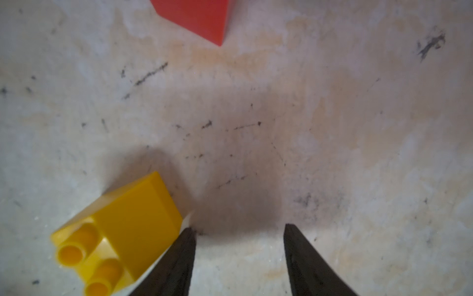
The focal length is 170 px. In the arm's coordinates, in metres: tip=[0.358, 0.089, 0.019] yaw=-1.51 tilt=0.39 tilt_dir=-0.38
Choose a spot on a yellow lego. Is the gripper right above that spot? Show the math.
Yellow lego: pixel (115, 237)
Going straight down, the gripper lands at: (236, 229)
Offset right in the picture ~ -0.053 m
Offset up in the picture ~ 0.020 m, after correcting for the viewing angle (in raw pixels, the point is below the landing spot)
Picture right, in the arm's axes = (cos(yaw), sin(yaw)) = (cos(-1.51), sin(-1.51)) = (0.061, -0.998)
Picture up, in the arm's axes = (-sin(yaw), cos(yaw)) = (0.998, 0.061)
Move = offset right * picture right + offset up * picture up = -0.053 * (0.061, -0.998) + 0.020 * (0.998, 0.061) = (0.017, 0.054) m
Goal = tip + move = (0.358, 0.089) + (0.017, 0.054) = (0.375, 0.143) m
Length of the move = sqrt(0.017**2 + 0.054**2) = 0.057 m
Lined up (within 0.02 m)? 0.057 >= 0.02, so no
